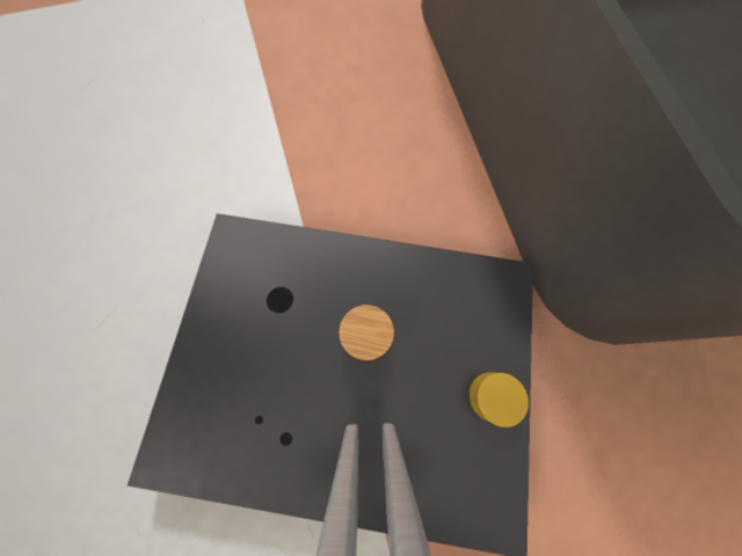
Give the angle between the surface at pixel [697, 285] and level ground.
Approximately 90 degrees
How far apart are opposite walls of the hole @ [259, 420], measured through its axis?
Approximately 0.5 centimeters
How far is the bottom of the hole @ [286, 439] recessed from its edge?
Approximately 1.0 centimeters
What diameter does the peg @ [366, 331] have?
Approximately 2.8 centimeters
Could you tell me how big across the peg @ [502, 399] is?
Approximately 2.6 centimeters
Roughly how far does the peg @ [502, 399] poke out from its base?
Approximately 1.3 centimeters
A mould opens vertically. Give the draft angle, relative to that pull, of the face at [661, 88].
Approximately 90 degrees
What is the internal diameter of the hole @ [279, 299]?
Approximately 1.6 centimeters
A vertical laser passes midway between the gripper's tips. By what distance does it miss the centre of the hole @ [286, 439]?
Approximately 4.6 centimeters
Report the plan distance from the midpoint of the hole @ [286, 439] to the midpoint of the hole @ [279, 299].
Approximately 7.6 centimeters
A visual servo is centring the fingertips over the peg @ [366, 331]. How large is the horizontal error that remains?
Approximately 4.3 centimeters
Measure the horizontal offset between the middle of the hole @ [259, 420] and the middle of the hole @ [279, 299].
Approximately 6.7 centimeters
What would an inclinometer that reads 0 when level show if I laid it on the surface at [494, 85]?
Approximately 90 degrees
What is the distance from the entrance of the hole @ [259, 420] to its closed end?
Approximately 0.6 centimeters
